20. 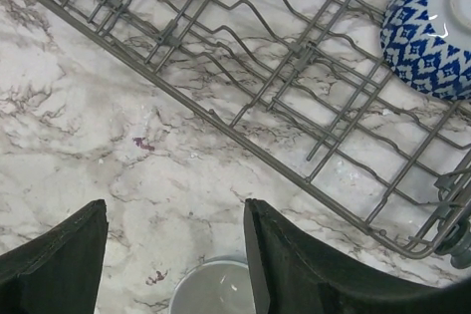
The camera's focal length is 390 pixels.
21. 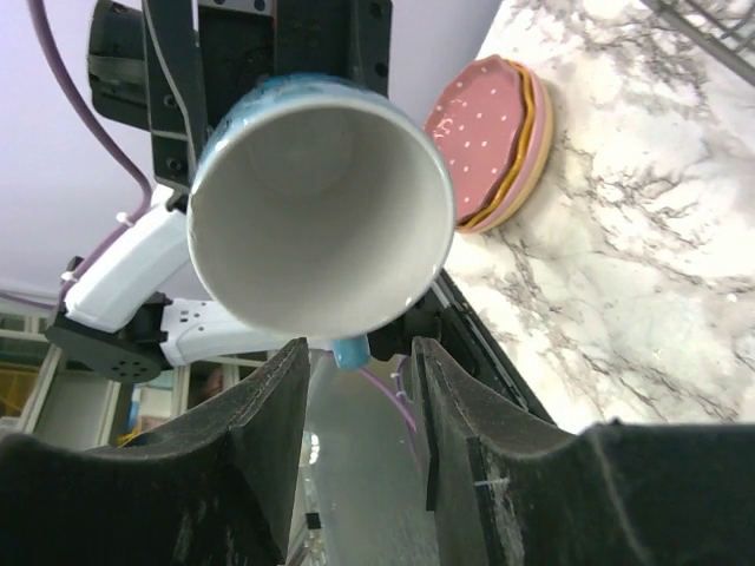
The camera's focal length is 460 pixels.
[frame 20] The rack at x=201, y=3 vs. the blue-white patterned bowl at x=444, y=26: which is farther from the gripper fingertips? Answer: rack
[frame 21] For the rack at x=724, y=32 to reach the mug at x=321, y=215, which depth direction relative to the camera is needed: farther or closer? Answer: closer
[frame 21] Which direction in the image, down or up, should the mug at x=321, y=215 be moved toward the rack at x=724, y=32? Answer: up
